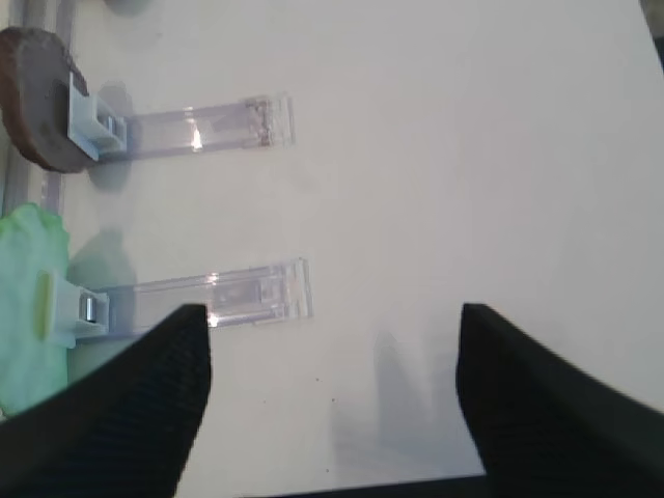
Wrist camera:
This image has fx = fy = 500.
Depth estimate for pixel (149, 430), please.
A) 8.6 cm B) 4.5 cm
A
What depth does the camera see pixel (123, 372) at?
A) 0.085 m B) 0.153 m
A
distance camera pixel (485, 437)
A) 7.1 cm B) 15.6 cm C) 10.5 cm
C
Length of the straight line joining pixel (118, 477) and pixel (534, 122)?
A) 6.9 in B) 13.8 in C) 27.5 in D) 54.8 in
B
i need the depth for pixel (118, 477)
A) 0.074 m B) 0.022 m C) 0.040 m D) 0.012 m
A
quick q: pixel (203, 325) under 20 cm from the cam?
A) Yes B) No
A
